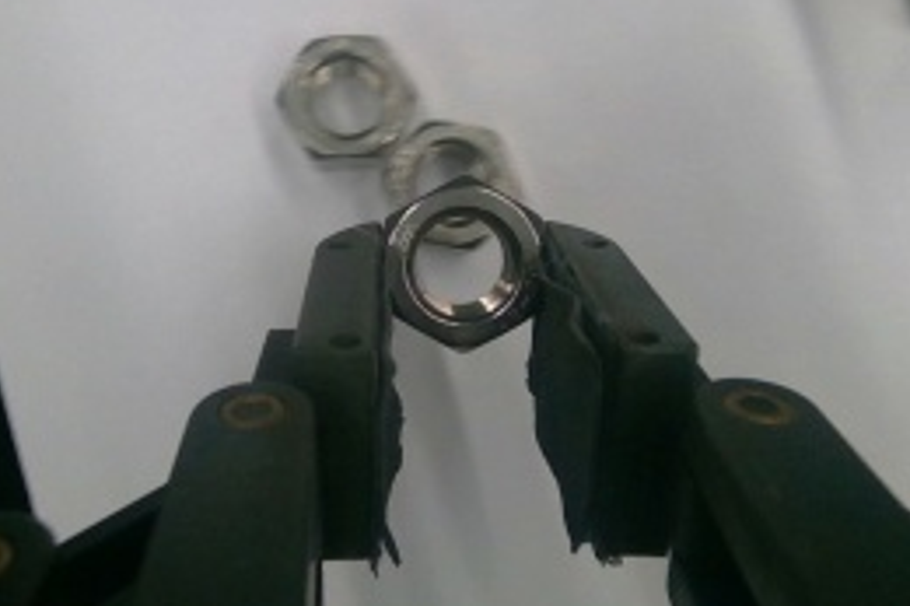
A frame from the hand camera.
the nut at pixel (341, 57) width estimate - 2.0 centimeters
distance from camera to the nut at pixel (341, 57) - 12.9 centimeters
